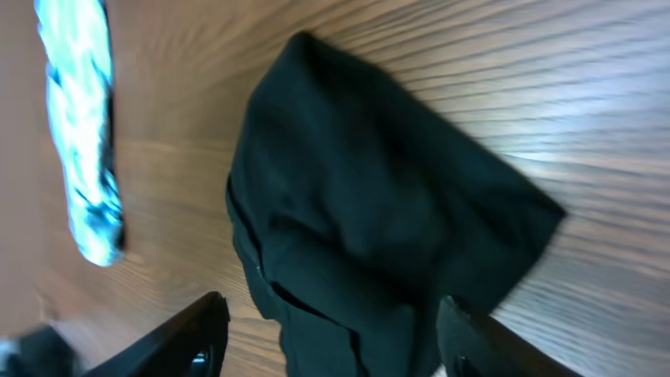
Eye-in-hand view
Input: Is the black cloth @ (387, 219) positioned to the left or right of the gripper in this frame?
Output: right
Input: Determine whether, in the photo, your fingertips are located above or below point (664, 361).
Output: above
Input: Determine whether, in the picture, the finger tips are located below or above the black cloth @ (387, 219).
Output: below
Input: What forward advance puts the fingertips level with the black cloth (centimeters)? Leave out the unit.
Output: 8.3
